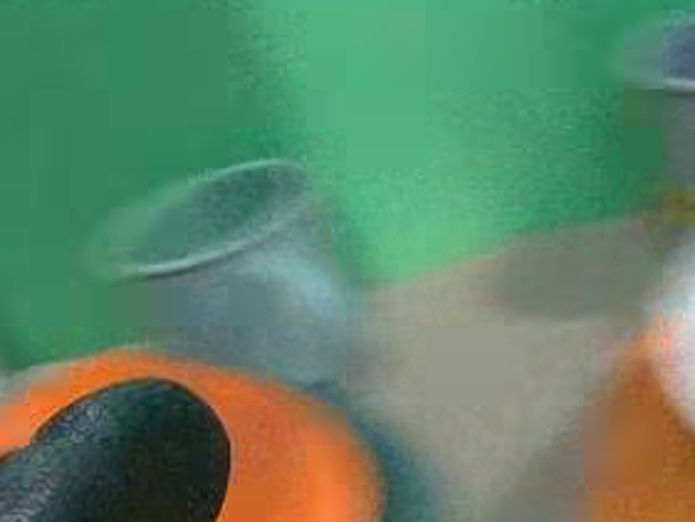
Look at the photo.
Q1. Is the surface at (404, 399) further away from the camera than the surface at (550, 243)? Format: JSON
A1. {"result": false}

Q2. Work out how far the surface at (513, 261) is from the camera's viewpoint. Give it in centimetres. Format: JSON
A2. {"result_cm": 42.0}

Q3. For the surface at (162, 449) and the surface at (535, 355), whose distance to the camera is larger? Format: JSON
A3. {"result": "surface at (535, 355)"}

Q4. What is the depth value of the surface at (332, 352)? Give it in centimetres. Format: JSON
A4. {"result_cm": 36.7}

Q5. Tell me how far into the scene the surface at (362, 335) sits, measured from the camera. Give it in centimetres. Format: JSON
A5. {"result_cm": 38.0}

Q6. distance from the surface at (362, 335) to the surface at (162, 449)? Give it in centimetres. Format: JSON
A6. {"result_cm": 29.4}

